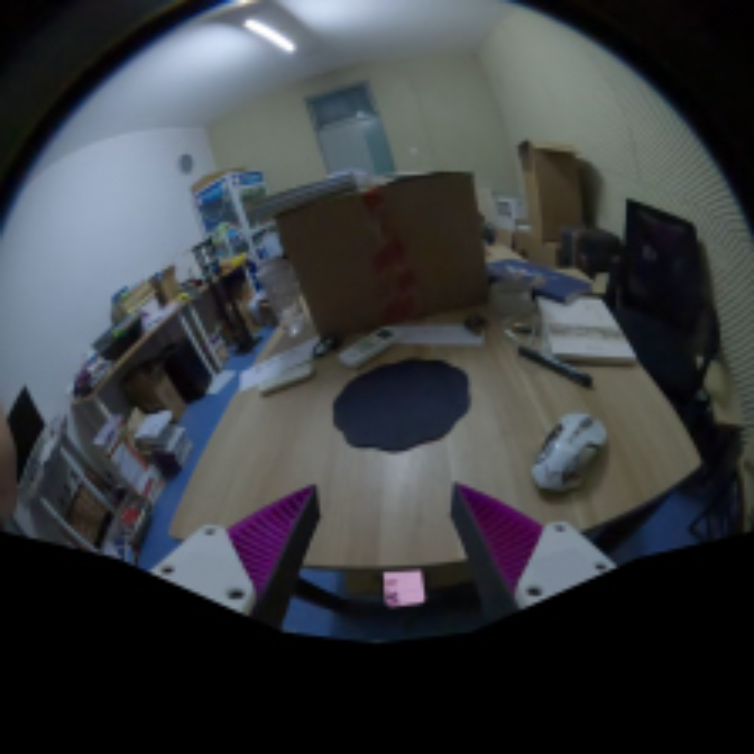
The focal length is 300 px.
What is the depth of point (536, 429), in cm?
34.0
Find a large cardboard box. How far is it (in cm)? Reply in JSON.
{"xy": [392, 257], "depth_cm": 57.3}
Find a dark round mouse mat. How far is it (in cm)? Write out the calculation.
Pixel: (402, 405)
Edges: (334, 423), (468, 389)
Span in pixels = sqrt((468 - 334)^2 + (423 - 389)^2) = 138 px
Actual span: about 21.1 cm
Distance = focal length * actual span / span in pixels = 300 * 21.1 / 138 = 45.9 cm
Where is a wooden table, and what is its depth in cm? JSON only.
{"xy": [321, 466], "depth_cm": 38.6}
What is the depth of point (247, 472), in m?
0.403
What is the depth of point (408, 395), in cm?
45.7
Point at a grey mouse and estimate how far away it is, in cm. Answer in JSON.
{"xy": [573, 449], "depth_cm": 25.8}
